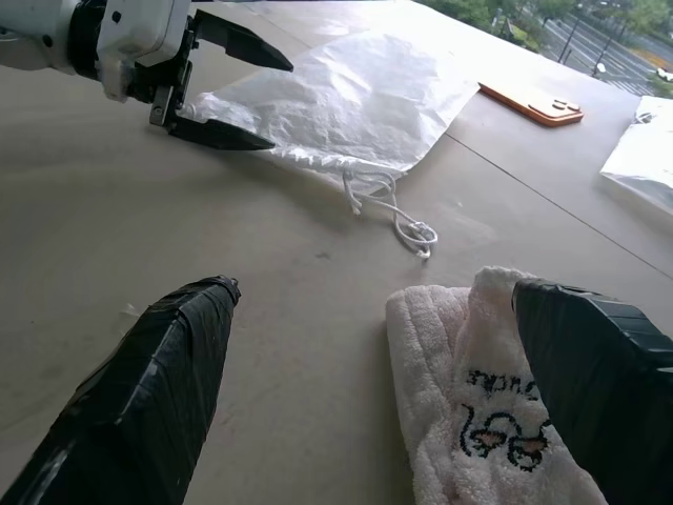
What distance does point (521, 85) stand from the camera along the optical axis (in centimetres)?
44.6

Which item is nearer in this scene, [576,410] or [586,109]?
[576,410]

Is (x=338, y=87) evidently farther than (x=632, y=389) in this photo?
Yes

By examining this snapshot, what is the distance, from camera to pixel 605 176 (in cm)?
34.9

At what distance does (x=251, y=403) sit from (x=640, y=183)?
1.098ft

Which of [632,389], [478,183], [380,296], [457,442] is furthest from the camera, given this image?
[478,183]

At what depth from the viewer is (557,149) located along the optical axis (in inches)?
14.74

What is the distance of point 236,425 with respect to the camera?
178 millimetres

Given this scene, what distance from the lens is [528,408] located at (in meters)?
0.15

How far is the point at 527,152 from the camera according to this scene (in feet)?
1.20

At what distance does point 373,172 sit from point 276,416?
6.82 inches

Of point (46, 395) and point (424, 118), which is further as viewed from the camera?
point (424, 118)

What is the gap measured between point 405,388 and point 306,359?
0.05 m

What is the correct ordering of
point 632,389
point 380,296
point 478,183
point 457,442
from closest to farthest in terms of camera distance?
point 632,389 < point 457,442 < point 380,296 < point 478,183

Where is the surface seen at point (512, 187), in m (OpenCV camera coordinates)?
(0.140, -0.051, 0.324)

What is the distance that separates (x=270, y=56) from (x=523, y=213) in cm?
21.4

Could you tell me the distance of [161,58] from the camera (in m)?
0.25

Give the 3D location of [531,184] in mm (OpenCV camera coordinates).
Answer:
(158, -55, 329)

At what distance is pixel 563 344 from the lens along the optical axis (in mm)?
80

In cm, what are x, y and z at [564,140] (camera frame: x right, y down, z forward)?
(21.6, -10.6, 38.7)

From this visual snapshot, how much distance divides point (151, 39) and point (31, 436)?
203 millimetres

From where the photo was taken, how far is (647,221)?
1.015ft

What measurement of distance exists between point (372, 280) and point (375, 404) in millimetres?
75
